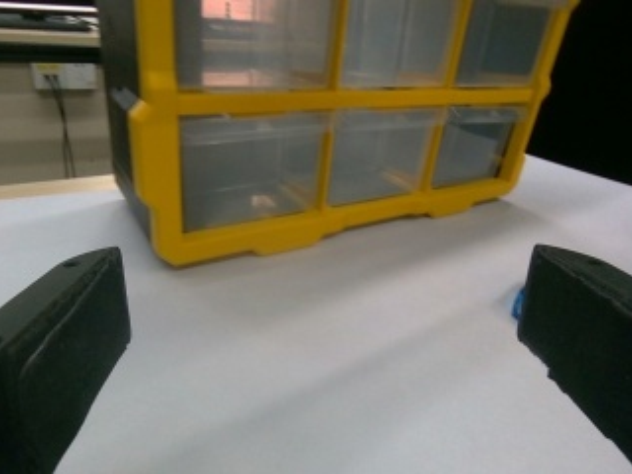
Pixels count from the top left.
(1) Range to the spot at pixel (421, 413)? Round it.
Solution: 21cm.
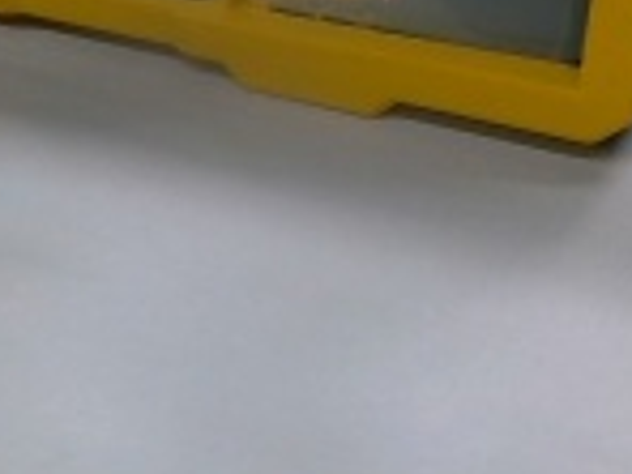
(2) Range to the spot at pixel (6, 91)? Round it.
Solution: 32cm.
